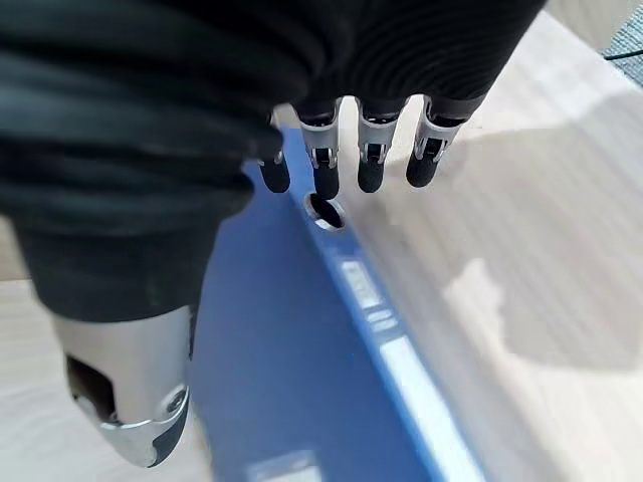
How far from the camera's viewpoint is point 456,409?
0.617 ft

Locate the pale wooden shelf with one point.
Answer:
[501, 252]

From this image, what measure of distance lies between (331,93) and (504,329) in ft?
0.56

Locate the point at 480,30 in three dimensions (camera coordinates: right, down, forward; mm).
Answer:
(33, -43, 60)

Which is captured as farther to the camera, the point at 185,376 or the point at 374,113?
the point at 374,113

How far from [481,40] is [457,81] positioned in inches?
0.61

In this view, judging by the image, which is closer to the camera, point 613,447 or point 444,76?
point 444,76

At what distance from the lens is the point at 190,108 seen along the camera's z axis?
4.6cm

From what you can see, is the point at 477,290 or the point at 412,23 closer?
the point at 412,23

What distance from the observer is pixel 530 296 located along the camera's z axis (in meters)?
0.17

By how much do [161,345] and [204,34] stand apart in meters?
0.05

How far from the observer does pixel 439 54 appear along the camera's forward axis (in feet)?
0.23

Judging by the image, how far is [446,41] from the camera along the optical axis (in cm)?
6.4

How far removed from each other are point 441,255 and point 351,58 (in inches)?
6.43

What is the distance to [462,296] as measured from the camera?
19.8 centimetres

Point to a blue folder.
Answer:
(300, 350)

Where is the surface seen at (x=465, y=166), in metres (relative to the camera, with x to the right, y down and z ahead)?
(0.096, -0.054, 0.191)

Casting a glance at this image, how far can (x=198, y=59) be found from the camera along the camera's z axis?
44 millimetres

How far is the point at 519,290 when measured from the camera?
178 mm
